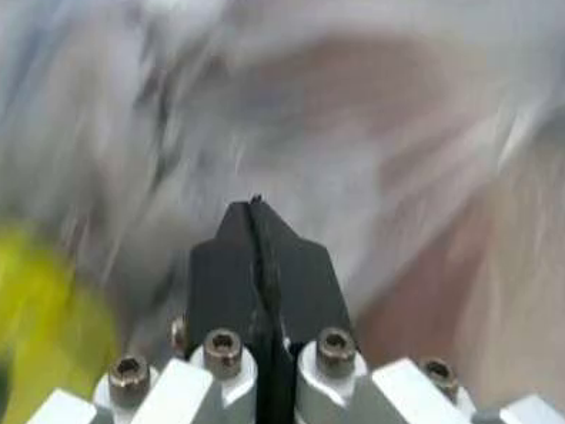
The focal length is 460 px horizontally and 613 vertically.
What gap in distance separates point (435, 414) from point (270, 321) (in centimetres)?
3.9

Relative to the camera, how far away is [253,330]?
9.7 centimetres

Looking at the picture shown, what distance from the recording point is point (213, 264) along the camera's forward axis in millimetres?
112

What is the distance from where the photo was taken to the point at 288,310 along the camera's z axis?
0.334ft

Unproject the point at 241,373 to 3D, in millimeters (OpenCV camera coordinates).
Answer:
(-8, 23, 88)

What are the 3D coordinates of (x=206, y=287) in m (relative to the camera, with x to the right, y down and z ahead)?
(-0.018, 0.013, 0.106)

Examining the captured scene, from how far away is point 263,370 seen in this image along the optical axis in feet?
0.318

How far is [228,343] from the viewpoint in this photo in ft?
0.299

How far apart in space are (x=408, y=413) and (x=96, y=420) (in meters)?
0.050

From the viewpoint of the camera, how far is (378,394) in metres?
0.078

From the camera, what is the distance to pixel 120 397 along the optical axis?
0.083 m

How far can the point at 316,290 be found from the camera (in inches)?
4.29

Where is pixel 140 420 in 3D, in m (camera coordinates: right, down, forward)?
(-0.022, 0.024, 0.068)

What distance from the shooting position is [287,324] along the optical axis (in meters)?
0.098
